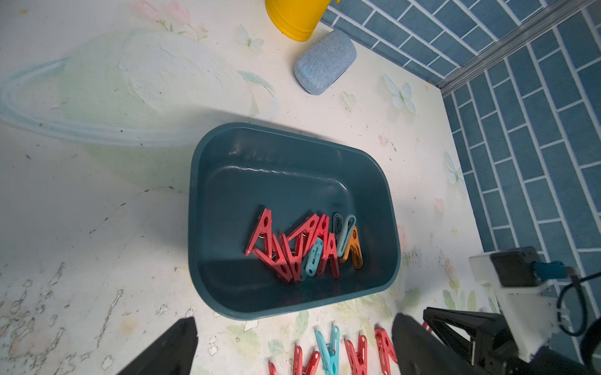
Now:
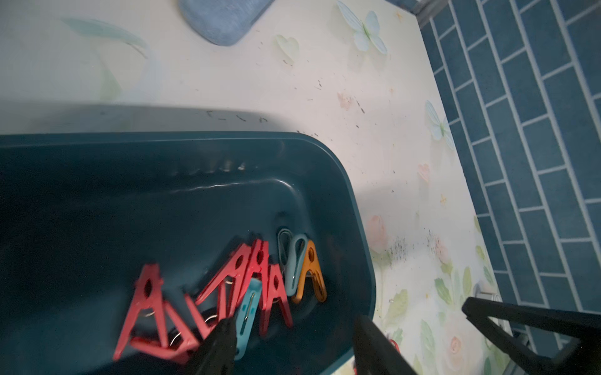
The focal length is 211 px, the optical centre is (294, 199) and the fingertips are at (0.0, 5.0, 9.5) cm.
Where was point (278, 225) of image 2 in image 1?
[334, 211]
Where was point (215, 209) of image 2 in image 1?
[299, 189]
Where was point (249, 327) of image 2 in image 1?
[316, 263]
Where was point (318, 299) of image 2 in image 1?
[355, 266]
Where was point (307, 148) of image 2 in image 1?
[360, 160]
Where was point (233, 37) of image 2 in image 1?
[322, 90]
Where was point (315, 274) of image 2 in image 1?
[355, 248]
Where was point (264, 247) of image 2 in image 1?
[326, 219]
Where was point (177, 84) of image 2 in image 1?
[286, 113]
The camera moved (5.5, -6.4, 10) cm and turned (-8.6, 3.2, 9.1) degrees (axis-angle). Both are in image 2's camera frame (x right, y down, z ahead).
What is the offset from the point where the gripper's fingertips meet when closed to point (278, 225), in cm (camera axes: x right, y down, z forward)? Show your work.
In image 1: (334, 211)
Lens distortion: small
Without the rotation = (334, 211) rotated by (8.6, -3.2, -9.1) degrees = (321, 174)
Shift in y = 174 - 225 = -51 px
Pixels from centre = 174 - 199 = -25 px
Depth = (focal length * move down - pixels from centre * move ahead) / shift = (211 * (-6.4) - (-25) * 10) / (-51) = (-1350.4 - (-250)) / (-51) = -1100.4 / (-51) = 21.6 cm
Right of the camera ≈ -1.6 cm
Down from the camera ≈ 2.5 cm
Offset = (right, down, depth) - fingertips = (-1.6, 2.5, 21.6) - (0.0, 5.0, 9.5) = (-1.6, -2.5, 12.1) cm
Between the fingers? no
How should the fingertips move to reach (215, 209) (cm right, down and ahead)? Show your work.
In image 1: (299, 189)
Lens distortion: small
Without the rotation = (299, 189) rotated by (8.6, -3.2, -9.1) degrees = (283, 157)
Shift in x = 283 - 215 = 68 px
Pixels from centre = 283 - 294 = -11 px
Depth = (focal length * move right - pixels from centre * move ahead) / shift = (211 * 5.5 - (-11) * 10) / 68 = (1160.5 - (-110)) / 68 = 1270.5 / 68 = 18.7 cm
Right of the camera = (x - centre x) * depth / focal length = (215 - 294) * 18.7 / 211 = -7.0 cm
Down from the camera = (y - centre y) * depth / focal length = (209 - 199) * 18.7 / 211 = 0.9 cm
Offset = (right, down, depth) - fingertips = (-7.0, 0.9, 18.7) - (0.0, 5.0, 9.5) = (-7.0, -4.1, 9.2) cm
Between the fingers? no
